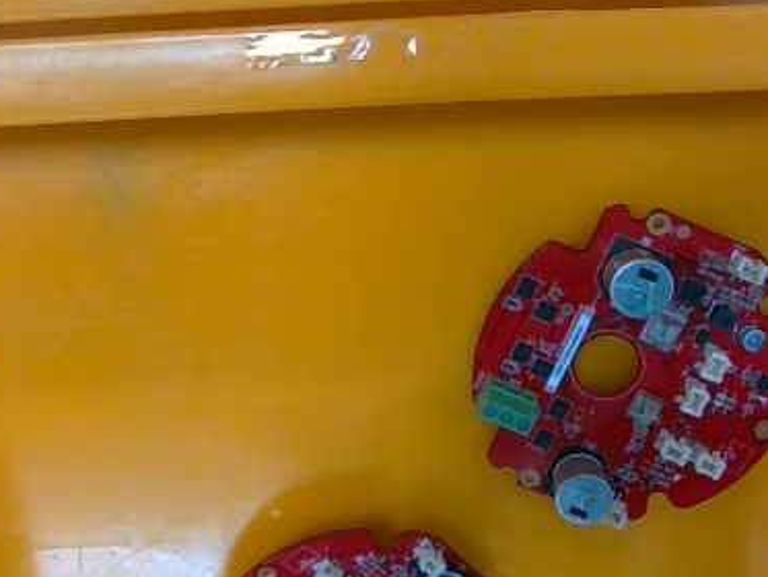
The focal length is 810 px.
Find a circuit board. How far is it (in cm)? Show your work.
Location: (709, 386)
Edge pixels: (598, 457), (698, 227)
Apparent size = √((698 - 598)² + (457 - 227)²) = 251 px
True size ≈ 7.2 cm
Depth = focal length · true size / apparent size = 810 · 7.2 / 251 = 23.2 cm
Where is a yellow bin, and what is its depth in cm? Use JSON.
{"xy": [208, 180], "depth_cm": 21.7}
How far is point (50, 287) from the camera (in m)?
0.227
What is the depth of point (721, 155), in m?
0.219
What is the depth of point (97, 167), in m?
0.215
